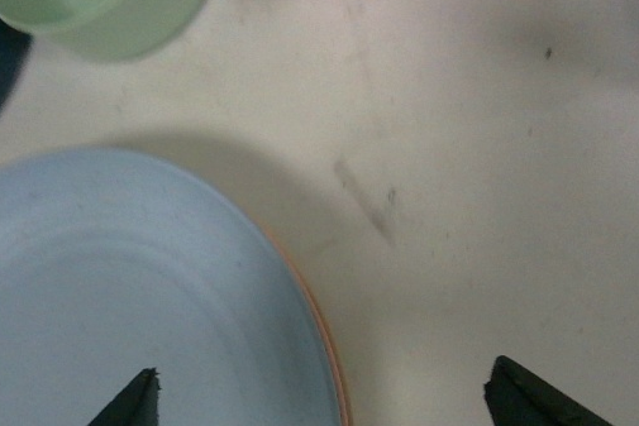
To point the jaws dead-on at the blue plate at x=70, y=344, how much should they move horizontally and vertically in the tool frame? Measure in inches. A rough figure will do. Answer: left 4 in, then down 3 in
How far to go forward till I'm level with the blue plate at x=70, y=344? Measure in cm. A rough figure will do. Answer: 10 cm
